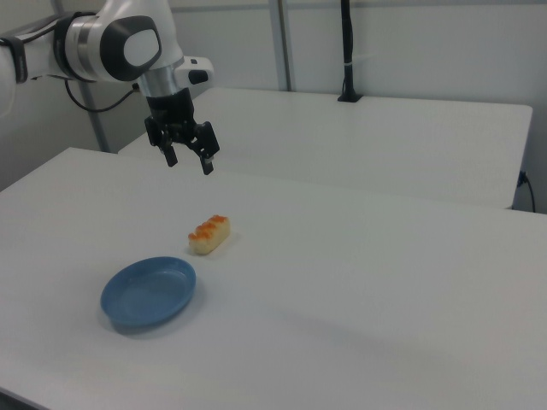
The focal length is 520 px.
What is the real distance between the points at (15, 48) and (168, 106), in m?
0.247
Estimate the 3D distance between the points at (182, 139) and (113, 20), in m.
0.249
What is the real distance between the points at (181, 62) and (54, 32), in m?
0.197
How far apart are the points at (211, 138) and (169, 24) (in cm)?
20.3
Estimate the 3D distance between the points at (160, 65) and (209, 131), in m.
0.144
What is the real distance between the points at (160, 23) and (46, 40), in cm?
17.0
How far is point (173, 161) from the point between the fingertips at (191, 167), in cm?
4.4
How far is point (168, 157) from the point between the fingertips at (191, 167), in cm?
4.9
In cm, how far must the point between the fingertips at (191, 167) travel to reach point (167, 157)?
5.0
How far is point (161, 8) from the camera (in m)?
0.805
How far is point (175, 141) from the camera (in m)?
0.958
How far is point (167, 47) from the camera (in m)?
0.836
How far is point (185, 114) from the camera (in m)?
0.905
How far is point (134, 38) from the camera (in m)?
0.752
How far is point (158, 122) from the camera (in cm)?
91.0
